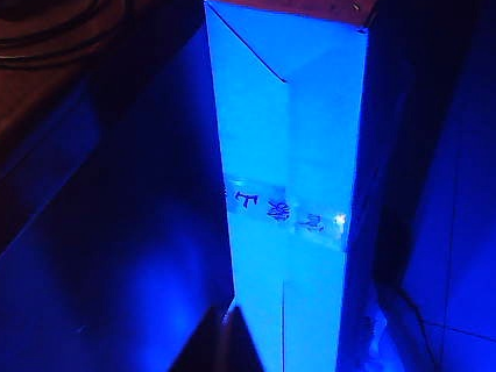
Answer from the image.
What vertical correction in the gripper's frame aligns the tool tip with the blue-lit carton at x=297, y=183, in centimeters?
Down: 19 centimeters.
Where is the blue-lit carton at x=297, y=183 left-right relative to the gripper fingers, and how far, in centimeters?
Right: 2 centimeters.
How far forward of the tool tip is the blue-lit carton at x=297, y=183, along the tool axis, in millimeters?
264 millimeters.
